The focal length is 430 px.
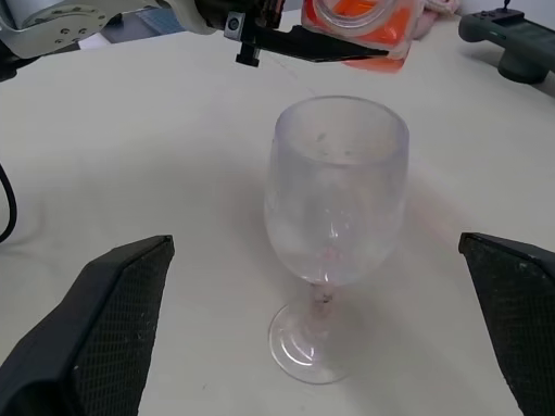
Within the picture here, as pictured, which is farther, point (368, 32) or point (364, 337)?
point (364, 337)

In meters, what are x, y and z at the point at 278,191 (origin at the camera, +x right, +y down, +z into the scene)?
(0.001, -0.008, 0.215)

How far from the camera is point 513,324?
3.21 inches

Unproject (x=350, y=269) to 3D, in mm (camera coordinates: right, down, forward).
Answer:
(40, 34, 233)

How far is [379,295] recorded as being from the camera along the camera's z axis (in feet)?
1.082

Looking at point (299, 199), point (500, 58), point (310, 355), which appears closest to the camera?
point (299, 199)

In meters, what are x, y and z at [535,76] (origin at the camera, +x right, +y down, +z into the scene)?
(0.356, -0.181, 0.584)

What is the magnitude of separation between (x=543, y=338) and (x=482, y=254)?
2.4cm

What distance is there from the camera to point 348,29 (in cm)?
21.3

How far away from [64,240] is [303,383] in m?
0.235

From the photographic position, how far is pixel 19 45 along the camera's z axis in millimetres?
278

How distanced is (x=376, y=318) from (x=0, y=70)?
32.1 cm

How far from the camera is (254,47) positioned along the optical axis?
0.253 m

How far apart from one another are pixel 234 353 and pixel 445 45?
2.031 ft

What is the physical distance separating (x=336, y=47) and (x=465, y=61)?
0.511 metres

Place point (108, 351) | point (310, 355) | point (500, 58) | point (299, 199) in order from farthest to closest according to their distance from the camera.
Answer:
1. point (500, 58)
2. point (310, 355)
3. point (299, 199)
4. point (108, 351)

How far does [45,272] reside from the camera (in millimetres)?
340

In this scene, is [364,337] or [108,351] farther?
[364,337]

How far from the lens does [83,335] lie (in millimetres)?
61

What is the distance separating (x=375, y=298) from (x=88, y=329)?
0.949 feet

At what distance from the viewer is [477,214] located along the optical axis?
40.0cm

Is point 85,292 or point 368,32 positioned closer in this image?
point 85,292

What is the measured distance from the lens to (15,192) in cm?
40.8
